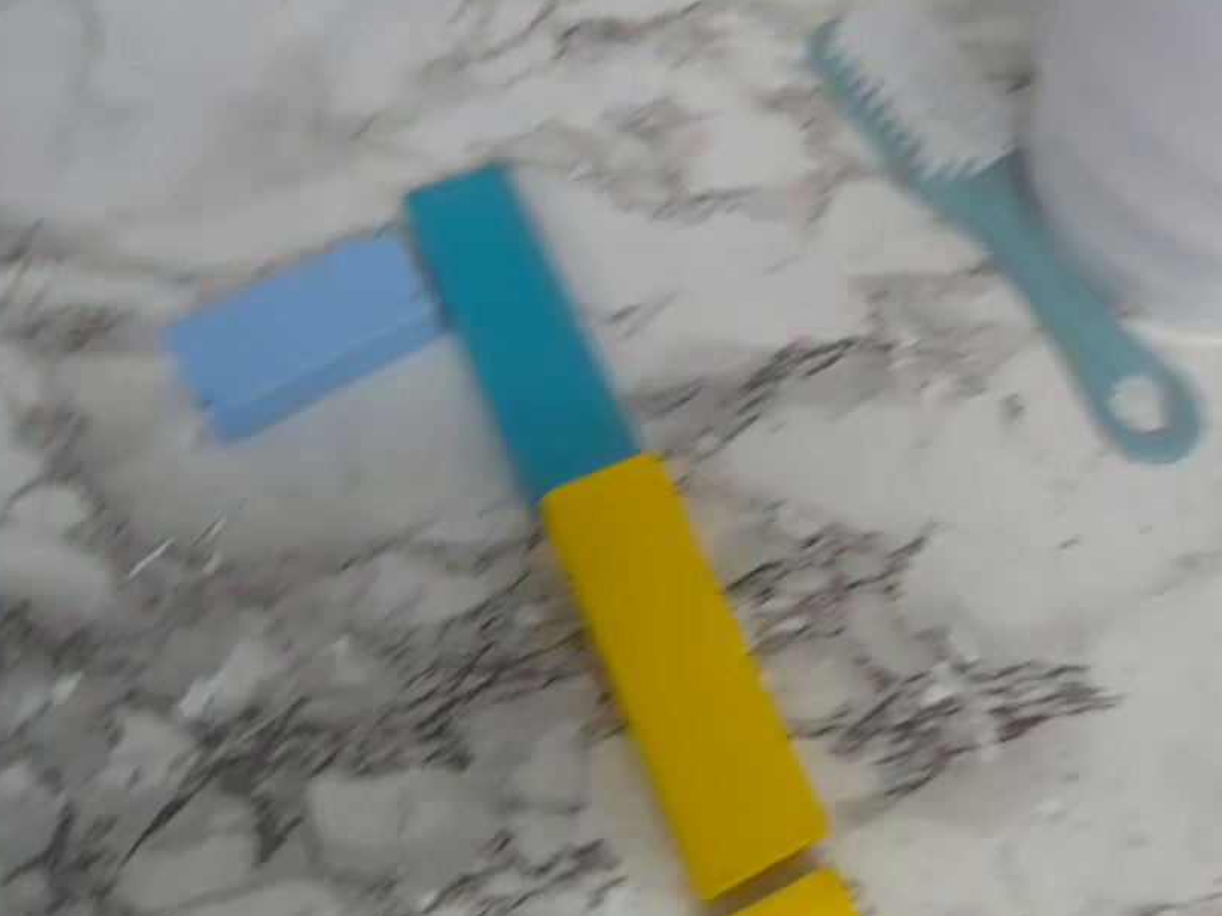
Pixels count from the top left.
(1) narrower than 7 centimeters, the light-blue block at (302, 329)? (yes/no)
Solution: Yes
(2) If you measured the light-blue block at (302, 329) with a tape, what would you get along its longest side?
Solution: Approximately 5.9 centimeters
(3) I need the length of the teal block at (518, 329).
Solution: Approximately 8.6 centimeters
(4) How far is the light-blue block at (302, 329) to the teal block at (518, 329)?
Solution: Approximately 5.2 centimeters
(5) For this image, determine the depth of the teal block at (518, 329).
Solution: Approximately 25.6 centimeters
